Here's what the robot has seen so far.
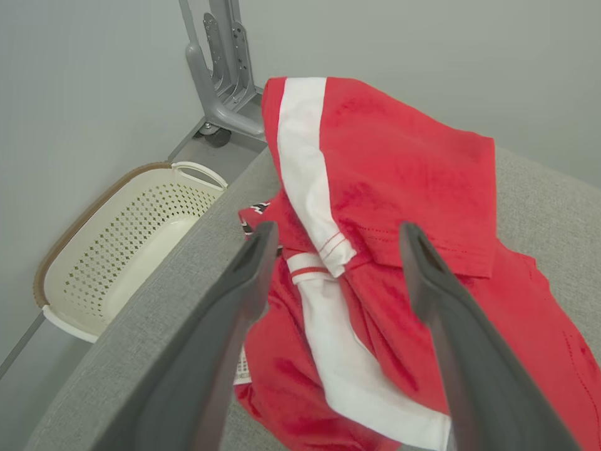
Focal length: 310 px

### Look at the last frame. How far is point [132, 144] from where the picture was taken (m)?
0.54 m

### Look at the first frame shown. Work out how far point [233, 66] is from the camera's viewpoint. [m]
0.64 m

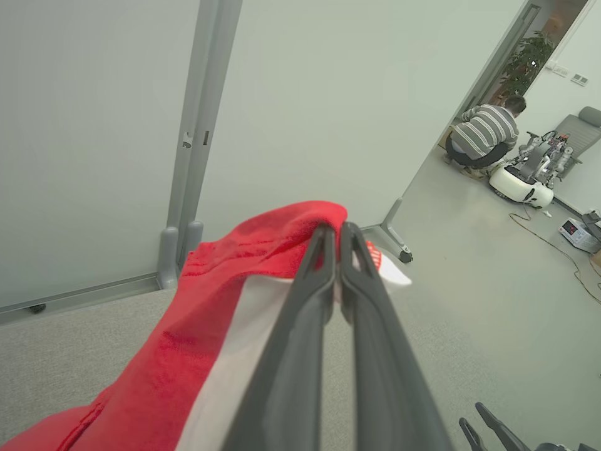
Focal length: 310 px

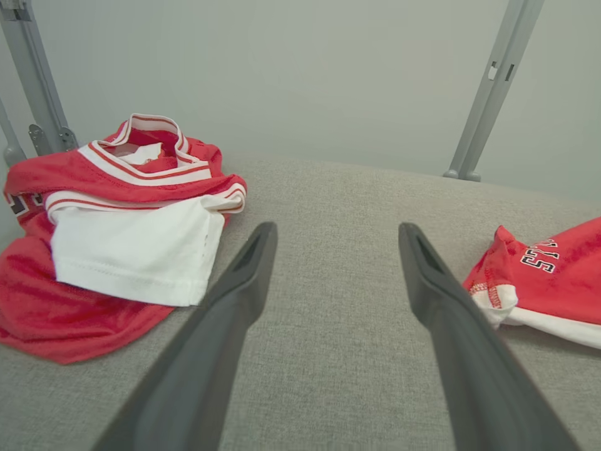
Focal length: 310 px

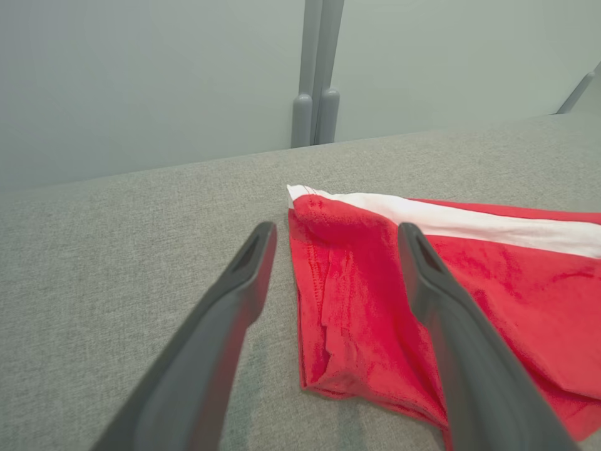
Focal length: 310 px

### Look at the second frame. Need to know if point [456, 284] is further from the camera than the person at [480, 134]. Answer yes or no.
no

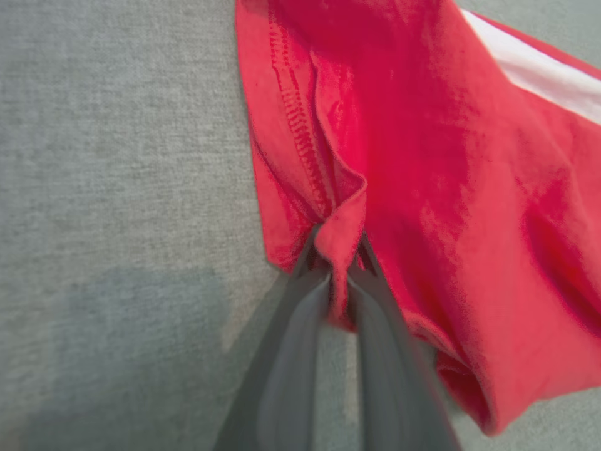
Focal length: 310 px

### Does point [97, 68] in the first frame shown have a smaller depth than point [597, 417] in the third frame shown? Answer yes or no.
no

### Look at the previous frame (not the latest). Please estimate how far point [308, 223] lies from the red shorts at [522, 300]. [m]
0.15 m

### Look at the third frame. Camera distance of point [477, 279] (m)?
0.21 m

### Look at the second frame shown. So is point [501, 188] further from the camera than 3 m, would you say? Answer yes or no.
no

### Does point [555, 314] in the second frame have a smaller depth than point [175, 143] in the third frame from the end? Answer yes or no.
no

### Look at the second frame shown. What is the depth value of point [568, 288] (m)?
1.67 m

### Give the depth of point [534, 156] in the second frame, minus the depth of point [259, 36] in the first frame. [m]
1.96 m

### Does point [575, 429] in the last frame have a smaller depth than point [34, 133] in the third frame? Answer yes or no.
yes

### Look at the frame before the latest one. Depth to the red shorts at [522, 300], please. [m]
0.19 m

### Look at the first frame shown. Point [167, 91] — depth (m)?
0.57 m

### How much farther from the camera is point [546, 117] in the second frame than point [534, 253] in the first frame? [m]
2.51 m

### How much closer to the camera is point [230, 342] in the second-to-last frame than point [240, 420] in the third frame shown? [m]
0.09 m

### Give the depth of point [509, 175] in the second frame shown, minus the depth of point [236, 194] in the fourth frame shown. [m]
2.14 m

